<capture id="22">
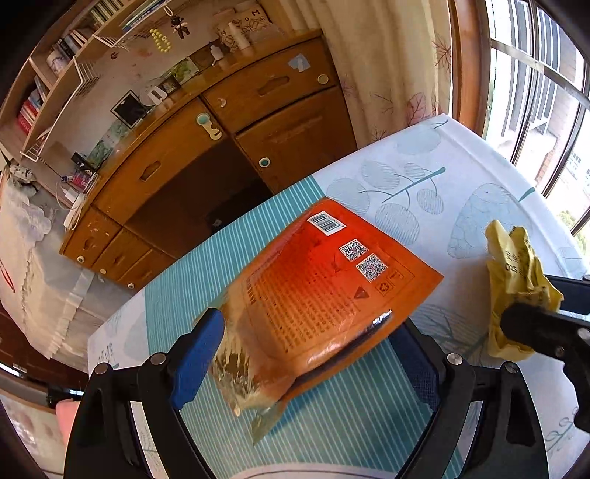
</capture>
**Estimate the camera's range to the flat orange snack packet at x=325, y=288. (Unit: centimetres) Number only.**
11.4

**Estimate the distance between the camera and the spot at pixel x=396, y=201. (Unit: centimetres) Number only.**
15.5

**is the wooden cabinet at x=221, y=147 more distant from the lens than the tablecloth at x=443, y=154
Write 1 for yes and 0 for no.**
1

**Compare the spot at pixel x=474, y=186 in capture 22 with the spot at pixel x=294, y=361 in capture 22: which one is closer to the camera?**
spot at pixel x=294, y=361 in capture 22

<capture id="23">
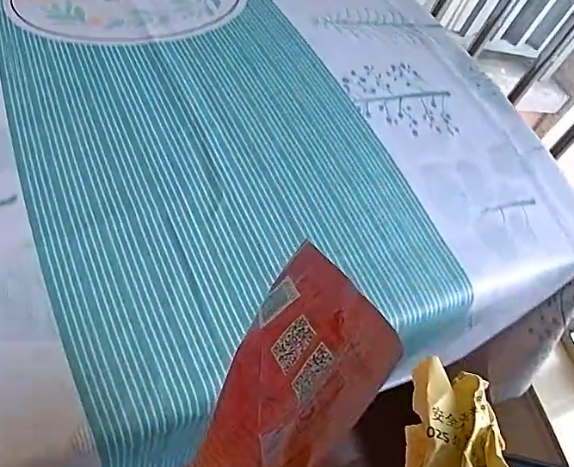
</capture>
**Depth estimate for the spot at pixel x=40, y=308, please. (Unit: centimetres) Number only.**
22.5

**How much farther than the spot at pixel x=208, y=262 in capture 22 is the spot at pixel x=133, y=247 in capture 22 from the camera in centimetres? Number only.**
48.7

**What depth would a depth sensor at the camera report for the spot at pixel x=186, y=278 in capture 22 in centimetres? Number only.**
19.8

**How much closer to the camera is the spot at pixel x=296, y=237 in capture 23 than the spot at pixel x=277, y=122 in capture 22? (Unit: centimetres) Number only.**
25.1

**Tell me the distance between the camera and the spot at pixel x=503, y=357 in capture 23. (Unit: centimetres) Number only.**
50.5

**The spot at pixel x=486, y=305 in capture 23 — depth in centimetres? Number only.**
31.7

